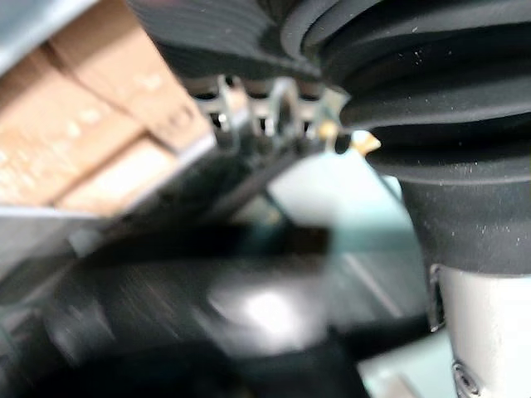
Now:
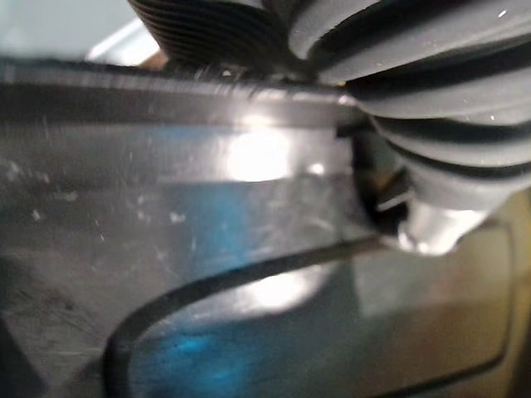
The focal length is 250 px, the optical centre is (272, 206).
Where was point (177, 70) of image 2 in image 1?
moved
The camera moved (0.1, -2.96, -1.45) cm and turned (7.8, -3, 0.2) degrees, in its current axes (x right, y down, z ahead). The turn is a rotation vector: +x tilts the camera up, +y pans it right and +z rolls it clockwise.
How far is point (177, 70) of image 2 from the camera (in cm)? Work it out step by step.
Match in image 1: it moved, so can't triangulate
Estimated depth ≈ 9.0 cm
